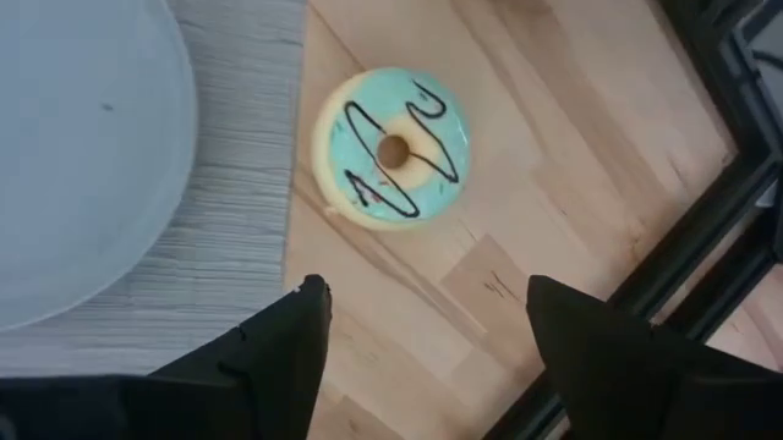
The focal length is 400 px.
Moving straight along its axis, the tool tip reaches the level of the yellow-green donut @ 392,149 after 10.3 centimeters.
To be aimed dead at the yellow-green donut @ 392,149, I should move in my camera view up.
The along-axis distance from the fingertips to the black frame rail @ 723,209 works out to 15.7 centimeters.
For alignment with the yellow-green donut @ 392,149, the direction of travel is left.
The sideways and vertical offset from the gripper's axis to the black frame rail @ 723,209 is 21.3 centimeters right and 3.1 centimeters down.
